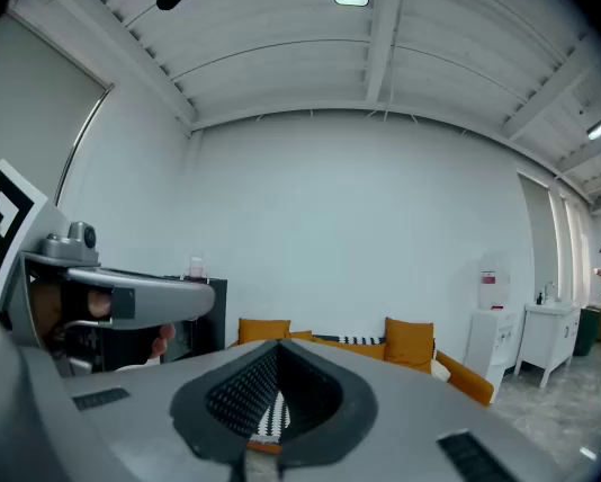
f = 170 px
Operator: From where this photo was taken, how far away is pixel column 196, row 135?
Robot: Close to 1.60m.
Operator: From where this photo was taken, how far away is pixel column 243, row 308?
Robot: Close to 1.26m.
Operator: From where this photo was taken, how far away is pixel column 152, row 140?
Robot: Close to 1.08m.
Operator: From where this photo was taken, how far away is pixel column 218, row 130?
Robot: Close to 1.66m.
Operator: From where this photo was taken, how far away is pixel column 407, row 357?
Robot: Close to 0.90m.
